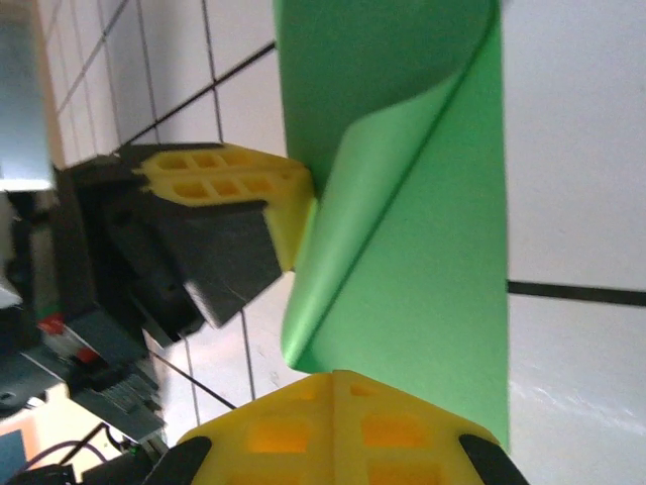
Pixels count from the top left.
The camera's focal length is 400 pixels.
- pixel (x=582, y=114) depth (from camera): 3.6in
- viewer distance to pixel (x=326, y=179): 6.4in
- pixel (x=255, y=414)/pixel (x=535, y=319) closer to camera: Pixel (x=255, y=414)
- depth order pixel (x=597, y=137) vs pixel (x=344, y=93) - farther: Pixel (x=344, y=93)
